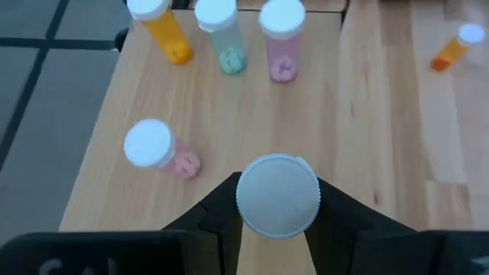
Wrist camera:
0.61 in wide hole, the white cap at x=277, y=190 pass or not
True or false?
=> false
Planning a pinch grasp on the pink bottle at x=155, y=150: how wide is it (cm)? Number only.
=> 2.3
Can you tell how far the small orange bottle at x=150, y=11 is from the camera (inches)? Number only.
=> 6.2
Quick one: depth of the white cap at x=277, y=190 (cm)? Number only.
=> 8.0
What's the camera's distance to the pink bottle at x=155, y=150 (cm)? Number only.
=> 12.9
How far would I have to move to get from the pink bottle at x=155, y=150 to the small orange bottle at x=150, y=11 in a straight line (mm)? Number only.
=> 93
